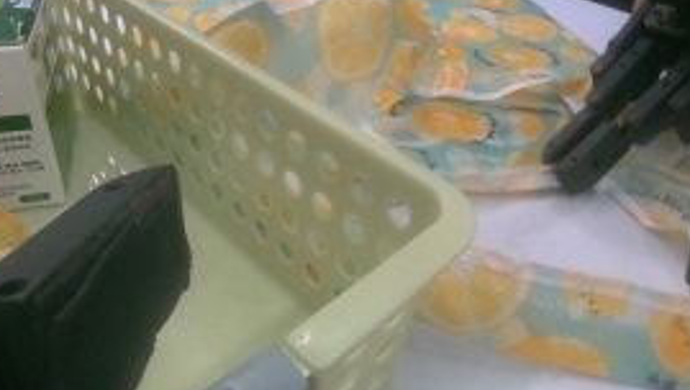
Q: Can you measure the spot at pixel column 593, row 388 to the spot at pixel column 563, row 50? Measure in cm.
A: Roughly 32.3 centimeters.
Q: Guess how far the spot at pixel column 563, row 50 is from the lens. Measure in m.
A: Approximately 0.446 meters.
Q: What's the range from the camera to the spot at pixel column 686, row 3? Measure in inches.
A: 10.0 inches, roughly.
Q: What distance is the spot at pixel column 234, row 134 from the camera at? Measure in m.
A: The camera is 0.209 meters from the spot at pixel column 234, row 134.
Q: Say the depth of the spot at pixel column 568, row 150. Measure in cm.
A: Roughly 29.0 centimeters from the viewpoint.
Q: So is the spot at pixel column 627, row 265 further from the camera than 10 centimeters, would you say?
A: yep
